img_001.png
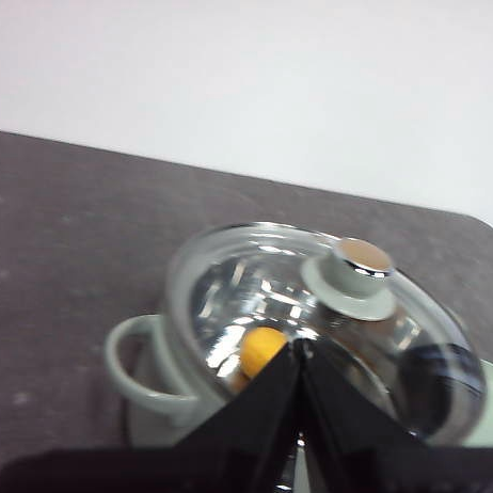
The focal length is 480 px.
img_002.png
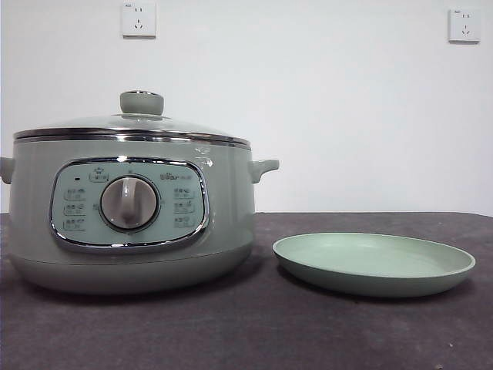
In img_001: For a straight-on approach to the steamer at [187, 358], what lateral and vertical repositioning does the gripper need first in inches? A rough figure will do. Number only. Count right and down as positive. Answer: -3, +3
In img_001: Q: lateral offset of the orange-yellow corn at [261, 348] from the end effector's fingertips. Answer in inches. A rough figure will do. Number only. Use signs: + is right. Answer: -1
